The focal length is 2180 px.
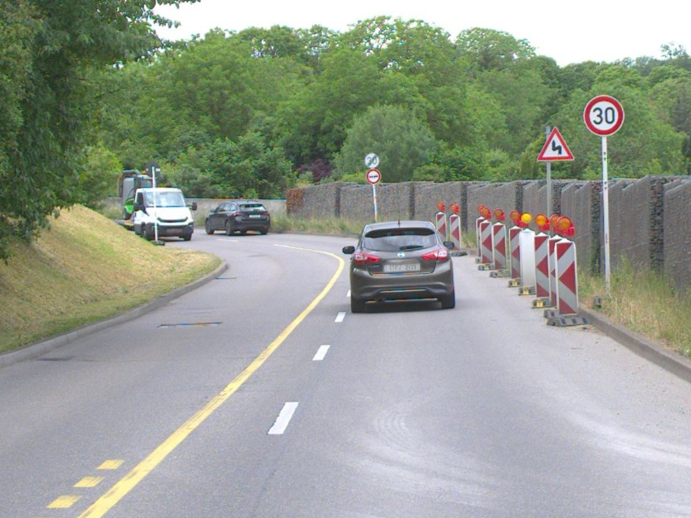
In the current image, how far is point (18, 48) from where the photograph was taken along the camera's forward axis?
26882 millimetres

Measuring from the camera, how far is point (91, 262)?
47.9m

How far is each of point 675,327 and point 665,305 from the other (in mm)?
2546

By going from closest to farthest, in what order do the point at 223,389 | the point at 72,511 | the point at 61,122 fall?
the point at 72,511, the point at 223,389, the point at 61,122

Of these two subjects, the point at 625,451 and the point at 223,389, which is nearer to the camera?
the point at 625,451

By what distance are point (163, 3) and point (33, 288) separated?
9496 millimetres

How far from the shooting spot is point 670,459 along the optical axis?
14378 mm

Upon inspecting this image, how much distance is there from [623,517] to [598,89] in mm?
20685

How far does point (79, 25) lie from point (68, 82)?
1891 mm

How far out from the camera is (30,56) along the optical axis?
88.1ft

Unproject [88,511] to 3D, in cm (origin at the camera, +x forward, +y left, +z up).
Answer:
(1224, 144, -141)

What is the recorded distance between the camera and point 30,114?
27071 mm

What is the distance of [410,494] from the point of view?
41.8ft

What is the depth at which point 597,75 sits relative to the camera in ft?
105

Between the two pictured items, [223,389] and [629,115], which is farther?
[629,115]

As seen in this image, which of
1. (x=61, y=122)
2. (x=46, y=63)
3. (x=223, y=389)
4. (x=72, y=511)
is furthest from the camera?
(x=61, y=122)

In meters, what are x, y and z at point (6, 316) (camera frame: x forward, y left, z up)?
(33.76, 5.24, -0.88)

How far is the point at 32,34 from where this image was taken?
89.5 feet

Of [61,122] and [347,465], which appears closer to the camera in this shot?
[347,465]

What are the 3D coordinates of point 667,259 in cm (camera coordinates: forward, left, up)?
(3278, -487, 0)

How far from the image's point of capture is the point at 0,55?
86.6 feet

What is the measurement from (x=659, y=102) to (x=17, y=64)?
9689 mm

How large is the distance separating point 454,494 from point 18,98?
1539 cm
